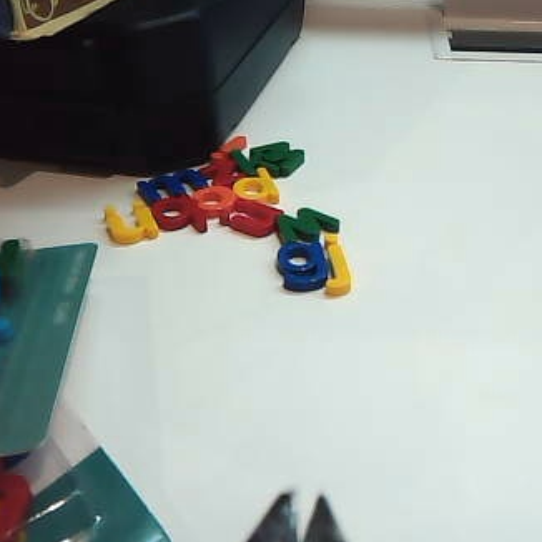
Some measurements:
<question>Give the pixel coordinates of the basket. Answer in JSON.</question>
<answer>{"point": null}</answer>
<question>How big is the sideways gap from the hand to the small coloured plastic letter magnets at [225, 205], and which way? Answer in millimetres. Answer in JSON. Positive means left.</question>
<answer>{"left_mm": 70}</answer>
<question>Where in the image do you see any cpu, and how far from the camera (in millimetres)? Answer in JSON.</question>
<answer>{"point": null, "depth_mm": null}</answer>
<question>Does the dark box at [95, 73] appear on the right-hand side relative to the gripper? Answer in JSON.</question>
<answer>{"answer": false}</answer>
